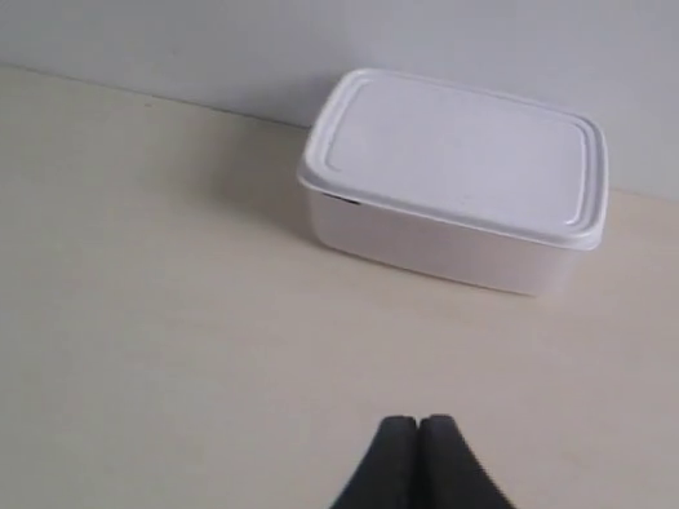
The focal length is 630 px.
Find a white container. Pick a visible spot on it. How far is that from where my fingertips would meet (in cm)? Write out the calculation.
Where the fingertips would meet: pixel (419, 464), depth ≈ 12.0 cm
White container: pixel (431, 177), depth ≈ 40.2 cm
Ahead = object depth − fingertip depth = 40.2 − 12.0 = 28.2 cm
Right of the fingertips ≈ 1.1 cm
Down from the fingertips ≈ -10.2 cm
Straight-line distance = √(ahead² + right² + down²) = √(28.2² + 1.1² + (-10.2)²) = 30.0 cm
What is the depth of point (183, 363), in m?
0.37
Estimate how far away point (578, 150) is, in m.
0.43
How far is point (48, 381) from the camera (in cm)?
35.8
